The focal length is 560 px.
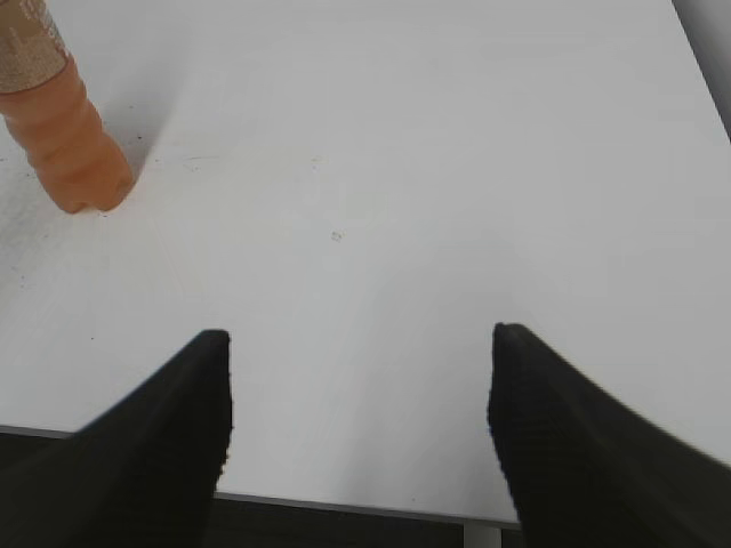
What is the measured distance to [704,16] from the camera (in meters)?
0.567

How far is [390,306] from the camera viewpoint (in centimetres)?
37.0

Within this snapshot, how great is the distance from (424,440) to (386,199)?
0.600 feet

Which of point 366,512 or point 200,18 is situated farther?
point 200,18

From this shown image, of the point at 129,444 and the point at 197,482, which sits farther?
the point at 197,482

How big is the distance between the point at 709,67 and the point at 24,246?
615mm

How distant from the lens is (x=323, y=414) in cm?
32.8

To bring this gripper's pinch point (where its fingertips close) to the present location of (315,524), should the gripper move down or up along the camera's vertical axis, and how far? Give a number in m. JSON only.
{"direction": "down", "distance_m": 0.117}

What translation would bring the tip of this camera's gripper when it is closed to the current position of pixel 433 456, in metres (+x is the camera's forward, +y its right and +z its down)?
(0.193, 0.038, 0.088)

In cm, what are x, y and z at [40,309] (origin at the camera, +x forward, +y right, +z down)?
(37.4, -21.7, 3.8)

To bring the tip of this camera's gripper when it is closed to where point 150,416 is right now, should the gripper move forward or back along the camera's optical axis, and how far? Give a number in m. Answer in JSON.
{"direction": "back", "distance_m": 0.038}

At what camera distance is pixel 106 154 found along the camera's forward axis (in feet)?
1.314

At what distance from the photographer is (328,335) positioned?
358 millimetres

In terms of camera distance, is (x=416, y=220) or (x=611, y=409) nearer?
(x=611, y=409)

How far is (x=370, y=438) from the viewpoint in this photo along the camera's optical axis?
0.320m

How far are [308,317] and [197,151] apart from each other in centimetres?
18.8

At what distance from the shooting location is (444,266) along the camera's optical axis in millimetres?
388

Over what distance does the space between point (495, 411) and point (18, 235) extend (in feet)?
1.346

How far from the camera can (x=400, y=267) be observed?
1.273 ft

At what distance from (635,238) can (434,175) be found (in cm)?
15.2

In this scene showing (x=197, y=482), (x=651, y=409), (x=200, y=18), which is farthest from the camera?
(x=200, y=18)

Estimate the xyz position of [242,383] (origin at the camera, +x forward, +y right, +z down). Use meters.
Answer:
(0.341, -0.076, 0.079)

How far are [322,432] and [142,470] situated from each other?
259 millimetres

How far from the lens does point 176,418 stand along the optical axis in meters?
0.088

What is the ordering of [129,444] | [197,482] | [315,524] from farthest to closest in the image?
[315,524], [197,482], [129,444]

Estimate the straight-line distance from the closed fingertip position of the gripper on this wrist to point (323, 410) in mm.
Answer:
221

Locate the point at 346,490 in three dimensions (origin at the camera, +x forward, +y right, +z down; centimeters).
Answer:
(30.4, -1.2, 12.8)
